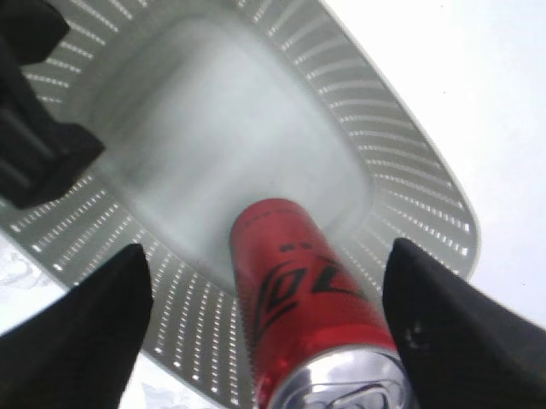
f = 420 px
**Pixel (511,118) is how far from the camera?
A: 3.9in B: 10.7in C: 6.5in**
B

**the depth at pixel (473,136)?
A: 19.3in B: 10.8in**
B

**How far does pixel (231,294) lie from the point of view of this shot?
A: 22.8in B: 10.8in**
B

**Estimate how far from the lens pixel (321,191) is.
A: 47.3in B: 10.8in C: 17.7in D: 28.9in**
B

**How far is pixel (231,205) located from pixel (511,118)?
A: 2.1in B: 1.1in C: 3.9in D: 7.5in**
D

